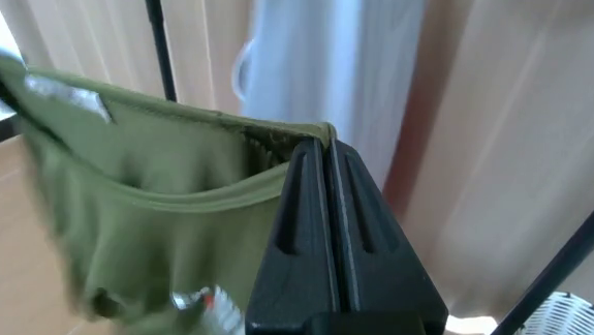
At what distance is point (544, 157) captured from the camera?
53.8 cm

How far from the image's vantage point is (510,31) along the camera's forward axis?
0.467 meters

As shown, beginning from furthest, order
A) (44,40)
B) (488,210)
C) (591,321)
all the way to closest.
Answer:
(44,40) → (488,210) → (591,321)

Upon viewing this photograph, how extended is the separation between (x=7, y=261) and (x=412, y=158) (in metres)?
1.200

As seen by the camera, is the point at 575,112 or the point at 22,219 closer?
the point at 575,112

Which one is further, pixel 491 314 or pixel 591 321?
pixel 491 314

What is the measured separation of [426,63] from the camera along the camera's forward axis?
0.547 meters

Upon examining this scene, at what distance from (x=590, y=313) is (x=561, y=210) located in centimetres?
17.9

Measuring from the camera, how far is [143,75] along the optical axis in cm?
88.2

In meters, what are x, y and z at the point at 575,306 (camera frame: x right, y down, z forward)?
(0.394, 0.196, 0.464)

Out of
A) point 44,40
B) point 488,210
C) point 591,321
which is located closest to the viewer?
point 591,321

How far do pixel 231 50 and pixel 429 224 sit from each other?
1.870 ft

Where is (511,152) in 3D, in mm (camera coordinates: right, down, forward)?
(368, -25, 564)

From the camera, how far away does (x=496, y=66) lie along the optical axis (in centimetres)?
50.3

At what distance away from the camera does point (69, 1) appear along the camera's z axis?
847mm

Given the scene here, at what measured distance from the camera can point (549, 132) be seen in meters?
0.515

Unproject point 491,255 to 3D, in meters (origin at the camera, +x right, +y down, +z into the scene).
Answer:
(0.416, 0.189, 0.708)

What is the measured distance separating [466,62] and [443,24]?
0.235ft

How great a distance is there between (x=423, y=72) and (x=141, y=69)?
700 mm

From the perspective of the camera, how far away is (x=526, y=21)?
451 mm

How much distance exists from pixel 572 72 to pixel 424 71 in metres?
0.201

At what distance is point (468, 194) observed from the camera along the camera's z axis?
65.3 cm
